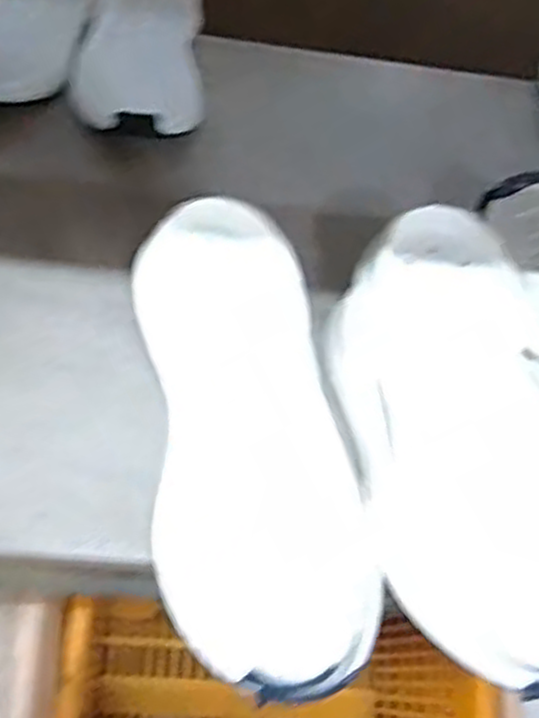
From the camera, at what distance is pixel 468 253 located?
514 mm

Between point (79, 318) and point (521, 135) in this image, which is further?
point (521, 135)

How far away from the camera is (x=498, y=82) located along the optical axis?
886 millimetres

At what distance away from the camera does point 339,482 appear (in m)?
0.45

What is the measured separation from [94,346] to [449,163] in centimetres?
43.7

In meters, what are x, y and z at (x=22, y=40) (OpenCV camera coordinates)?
(-0.220, -0.280, 0.739)

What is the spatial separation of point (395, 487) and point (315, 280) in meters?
0.20

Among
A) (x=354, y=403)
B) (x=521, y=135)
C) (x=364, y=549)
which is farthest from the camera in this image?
(x=521, y=135)

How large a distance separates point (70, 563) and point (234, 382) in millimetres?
139

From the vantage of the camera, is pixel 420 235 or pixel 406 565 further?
pixel 420 235

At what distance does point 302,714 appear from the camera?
1.15m

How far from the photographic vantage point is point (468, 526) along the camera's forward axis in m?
0.45

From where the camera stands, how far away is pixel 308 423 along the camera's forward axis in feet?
1.53

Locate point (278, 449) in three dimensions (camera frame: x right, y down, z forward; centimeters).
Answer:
(0.5, 5.2, 45.1)

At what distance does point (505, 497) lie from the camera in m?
0.46

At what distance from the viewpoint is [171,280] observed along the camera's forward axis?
472mm

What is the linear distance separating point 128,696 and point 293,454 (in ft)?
2.73

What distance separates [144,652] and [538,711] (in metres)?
0.56

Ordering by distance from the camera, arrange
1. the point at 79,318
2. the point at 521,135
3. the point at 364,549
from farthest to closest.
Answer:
the point at 521,135
the point at 79,318
the point at 364,549

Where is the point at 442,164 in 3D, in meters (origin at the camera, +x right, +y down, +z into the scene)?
(0.166, -0.184, 0.796)

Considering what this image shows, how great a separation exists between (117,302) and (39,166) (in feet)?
0.58

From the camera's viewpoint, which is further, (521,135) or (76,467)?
(521,135)

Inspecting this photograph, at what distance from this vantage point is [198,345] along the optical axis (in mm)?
467
